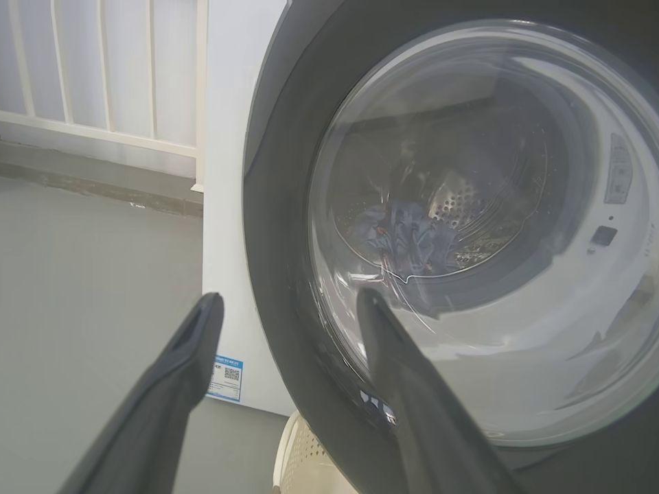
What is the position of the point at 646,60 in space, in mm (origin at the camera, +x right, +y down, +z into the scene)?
(264, -155, 281)

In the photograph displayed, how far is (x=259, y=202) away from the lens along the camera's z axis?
0.369 meters

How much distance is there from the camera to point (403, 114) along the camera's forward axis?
37.4 centimetres

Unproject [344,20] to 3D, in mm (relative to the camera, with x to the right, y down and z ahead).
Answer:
(14, -197, 285)

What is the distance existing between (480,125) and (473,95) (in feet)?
0.129

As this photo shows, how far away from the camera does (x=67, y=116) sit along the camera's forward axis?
3.350ft

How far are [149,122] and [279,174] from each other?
90.5 cm

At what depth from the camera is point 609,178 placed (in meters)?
0.378

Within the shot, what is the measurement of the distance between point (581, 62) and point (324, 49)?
0.230m

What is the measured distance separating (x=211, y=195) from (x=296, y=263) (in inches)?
5.32

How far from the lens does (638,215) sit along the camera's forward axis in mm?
389

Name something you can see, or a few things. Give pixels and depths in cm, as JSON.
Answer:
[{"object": "door", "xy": [279, 205], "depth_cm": 37.4}, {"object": "white railing", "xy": [104, 77], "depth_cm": 94.8}]

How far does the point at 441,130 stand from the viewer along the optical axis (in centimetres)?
39.4

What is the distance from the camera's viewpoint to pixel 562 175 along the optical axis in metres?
0.391

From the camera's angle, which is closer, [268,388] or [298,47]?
[298,47]

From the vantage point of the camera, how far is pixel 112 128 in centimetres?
103.6

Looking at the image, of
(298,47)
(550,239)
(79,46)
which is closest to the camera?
(298,47)

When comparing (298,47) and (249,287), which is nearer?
(298,47)
